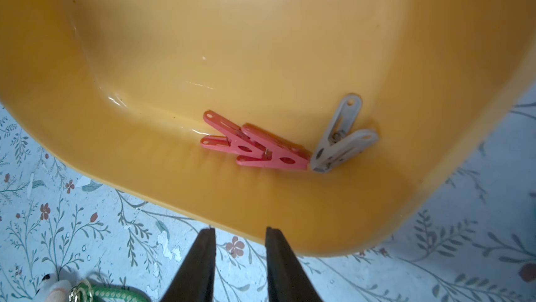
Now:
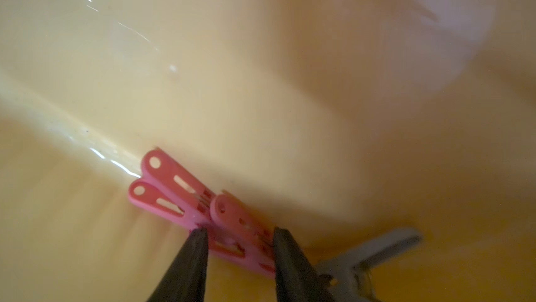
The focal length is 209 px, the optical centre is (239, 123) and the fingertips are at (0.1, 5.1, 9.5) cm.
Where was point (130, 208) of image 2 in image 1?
[202, 152]
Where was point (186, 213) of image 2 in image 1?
[231, 141]
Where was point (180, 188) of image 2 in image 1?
[225, 126]
